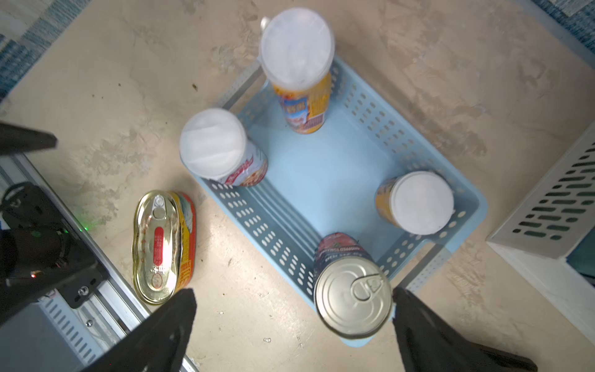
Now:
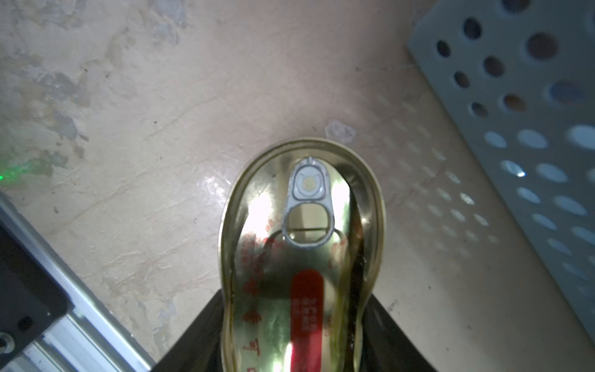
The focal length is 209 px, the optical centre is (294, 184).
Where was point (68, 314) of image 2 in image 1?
[109, 280]
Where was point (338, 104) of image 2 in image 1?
[201, 186]
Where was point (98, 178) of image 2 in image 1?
[121, 223]
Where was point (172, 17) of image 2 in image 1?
[146, 167]
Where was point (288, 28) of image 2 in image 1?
[182, 165]
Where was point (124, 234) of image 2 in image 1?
[129, 243]
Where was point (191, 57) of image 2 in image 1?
[152, 178]
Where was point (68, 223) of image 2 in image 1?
[110, 241]
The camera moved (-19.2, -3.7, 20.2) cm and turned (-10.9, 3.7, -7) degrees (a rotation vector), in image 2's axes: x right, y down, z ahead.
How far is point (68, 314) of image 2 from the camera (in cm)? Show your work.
Same point in image 1: (109, 280)
Lens distortion: small, but non-square pixels can throw off triangulation
Estimated depth ≈ 13.4 cm
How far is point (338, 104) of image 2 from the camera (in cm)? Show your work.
Same point in image 1: (201, 186)
Lens distortion: small
Corrected for the turn = (201, 186) rotated by (10.9, -3.7, 7) degrees = (185, 132)
Shift in x = 185 − 338 = -153 px
Pixels from centre = 185 − 294 = -109 px
Depth = (focal length × move right − pixels from centre × move ahead) ÷ shift = (209 × (-19.2) − (-109) × 20.2) ÷ (-153) = (-4012.8 − (-2201.8)) ÷ (-153) = -1811 ÷ (-153) = 11.8 cm
